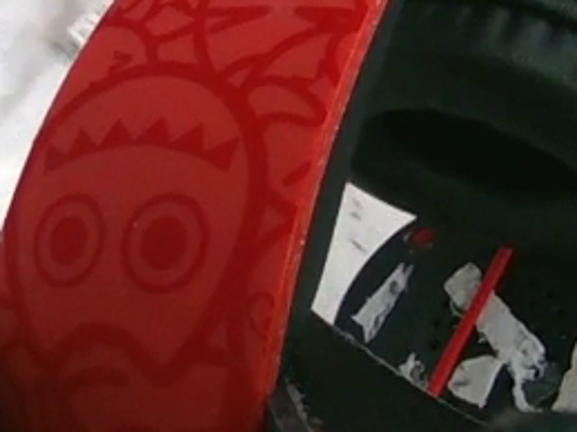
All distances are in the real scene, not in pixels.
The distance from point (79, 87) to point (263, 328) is 4 cm.
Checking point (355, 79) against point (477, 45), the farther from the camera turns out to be point (477, 45).
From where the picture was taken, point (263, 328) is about 9 cm away.
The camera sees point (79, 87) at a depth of 11 cm.
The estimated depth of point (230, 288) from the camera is 9 cm.
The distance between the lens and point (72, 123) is 11 cm.
